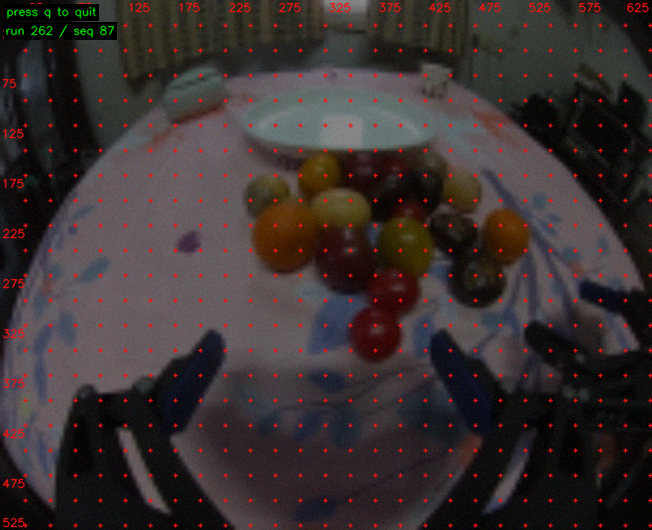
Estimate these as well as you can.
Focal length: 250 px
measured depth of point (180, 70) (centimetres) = 75.3
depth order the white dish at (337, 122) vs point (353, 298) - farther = white dish at (337, 122)
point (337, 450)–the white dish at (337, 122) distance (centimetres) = 36.2
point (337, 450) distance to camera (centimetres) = 10.3
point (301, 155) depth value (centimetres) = 23.0
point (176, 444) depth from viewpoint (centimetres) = 9.6
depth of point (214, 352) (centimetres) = 9.7
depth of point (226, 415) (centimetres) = 11.3
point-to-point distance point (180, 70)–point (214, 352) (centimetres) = 127.2
